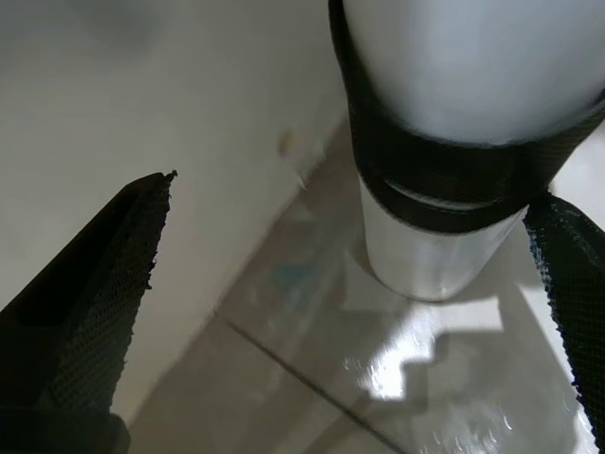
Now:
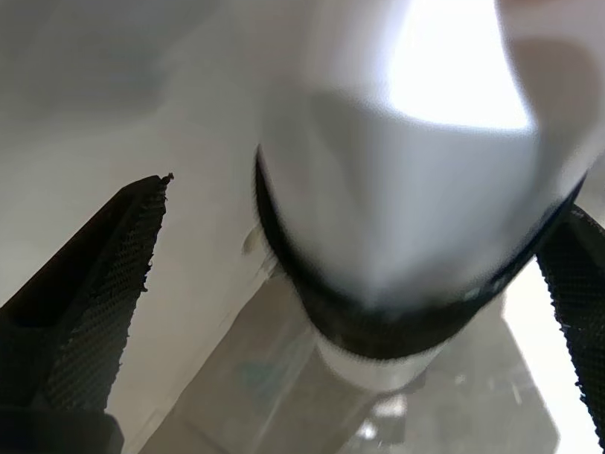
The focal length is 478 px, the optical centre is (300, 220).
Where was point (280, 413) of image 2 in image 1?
[320, 312]
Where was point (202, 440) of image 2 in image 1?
[244, 338]
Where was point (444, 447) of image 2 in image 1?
[484, 342]
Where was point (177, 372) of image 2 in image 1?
[217, 276]
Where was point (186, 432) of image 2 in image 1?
[228, 331]
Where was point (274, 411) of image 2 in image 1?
[314, 311]
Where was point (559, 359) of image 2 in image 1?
hidden
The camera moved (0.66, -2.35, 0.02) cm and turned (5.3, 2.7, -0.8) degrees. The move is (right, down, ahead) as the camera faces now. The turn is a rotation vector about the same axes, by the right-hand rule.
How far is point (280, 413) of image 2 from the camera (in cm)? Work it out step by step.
In image 1: (320, 312)
Lens distortion: small
With the camera's turn undone = (320, 312) rotated by (-5.3, -2.7, 0.8) degrees = (296, 359)
Parallax in y = 359 - 413 = -54 px
Pixels from centre = 359 - 220 = 139 px
Depth = (focal length * move down - pixels from centre * move ahead) / parallax = (478 * (-2.35) - 139 * 0.02) / (-54) = (-1123.3 - 2.78) / (-54) = -1126.08 / (-54) = 20.9 cm
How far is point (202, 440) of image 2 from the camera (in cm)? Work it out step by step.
In image 1: (244, 338)
Lens distortion: small
With the camera's turn undone = (244, 338) rotated by (-5.3, -2.7, 0.8) degrees = (217, 386)
Parallax in y = 386 - 440 = -54 px
Pixels from centre = 386 - 220 = 166 px
Depth = (focal length * move down - pixels from centre * move ahead) / parallax = (478 * (-2.35) - 166 * 0.02) / (-54) = (-1123.3 - 3.32) / (-54) = -1126.62 / (-54) = 20.9 cm
